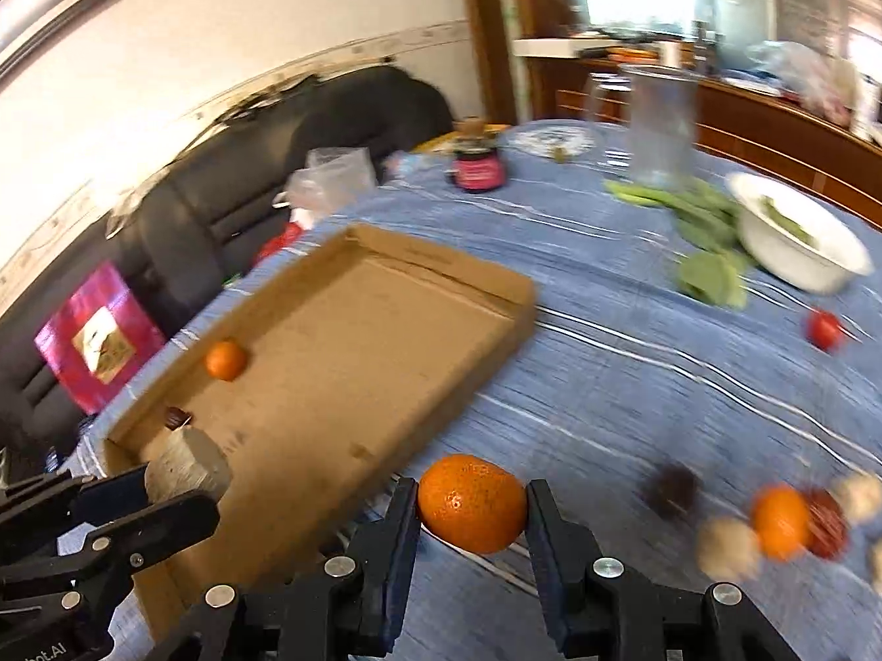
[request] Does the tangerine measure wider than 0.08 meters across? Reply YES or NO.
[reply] NO
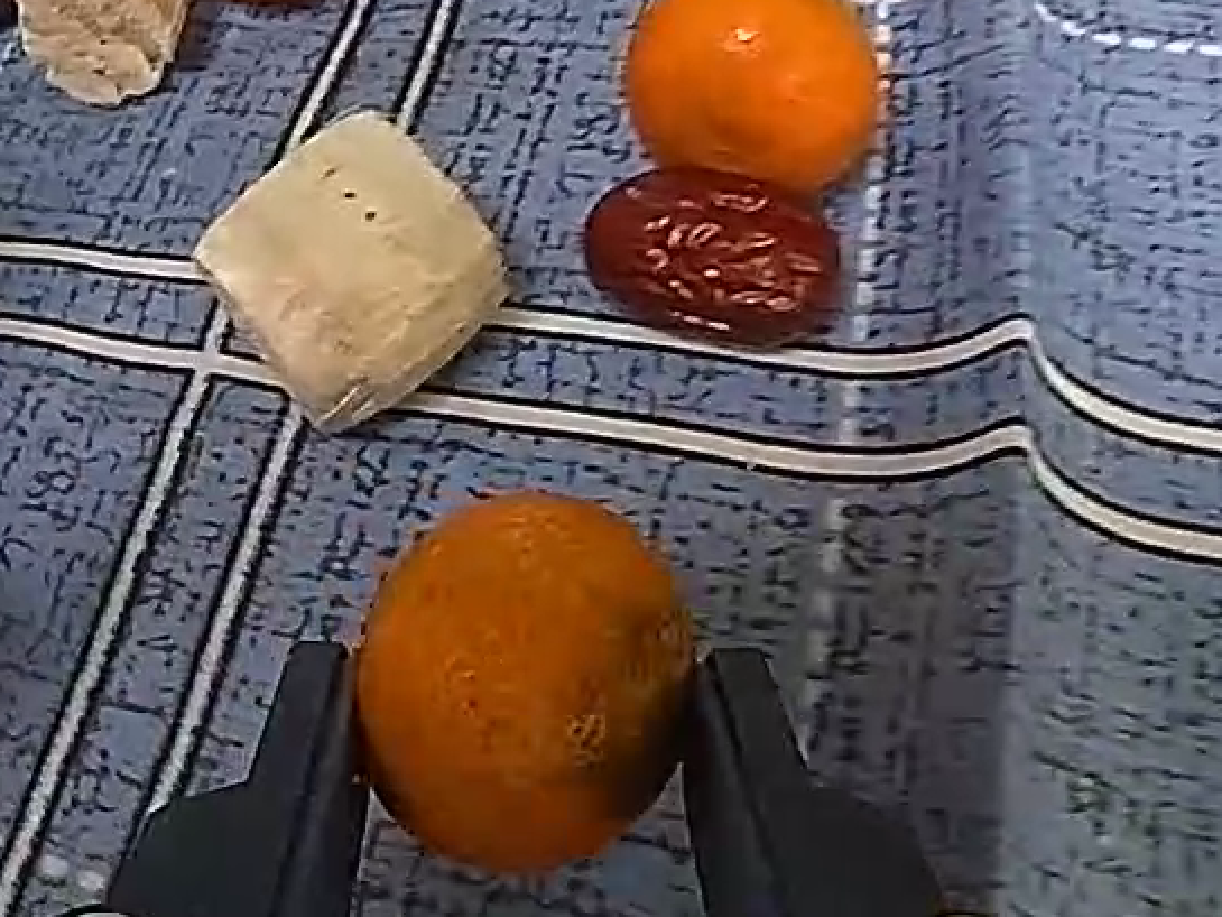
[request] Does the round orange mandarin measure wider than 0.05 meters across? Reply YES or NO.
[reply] NO
